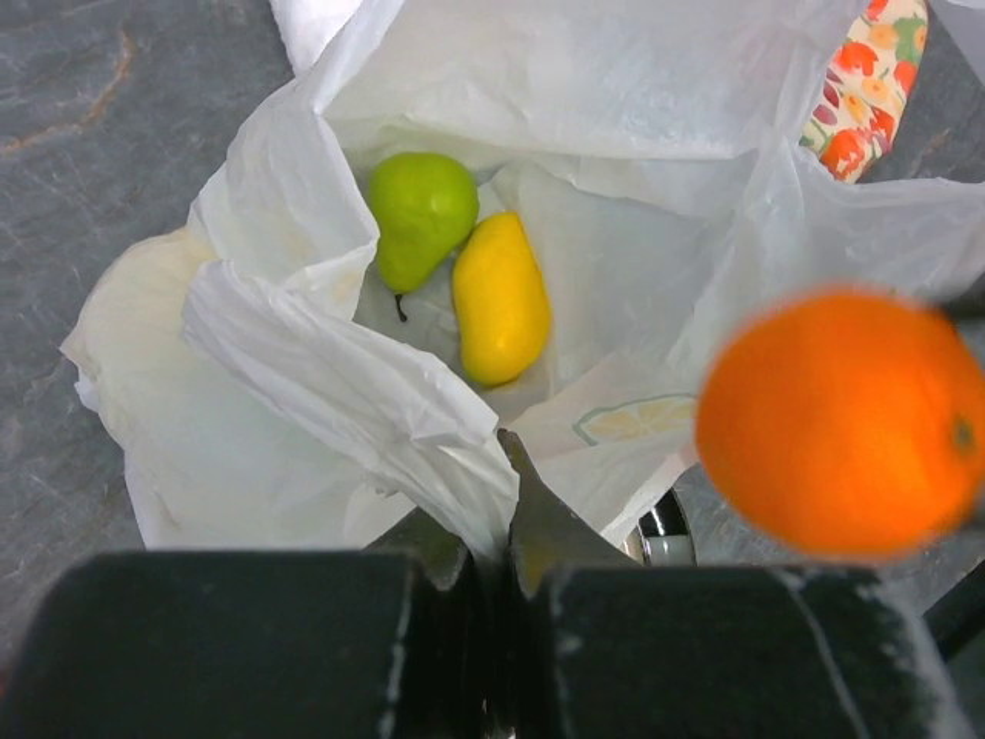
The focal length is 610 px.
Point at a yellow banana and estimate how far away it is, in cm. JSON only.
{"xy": [500, 300], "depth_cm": 38.0}
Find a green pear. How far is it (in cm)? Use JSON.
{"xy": [419, 208], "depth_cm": 37.4}
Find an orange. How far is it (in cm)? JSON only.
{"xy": [842, 424], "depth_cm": 14.8}
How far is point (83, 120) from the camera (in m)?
0.395
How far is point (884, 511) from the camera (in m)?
0.145
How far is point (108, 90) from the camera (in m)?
0.404
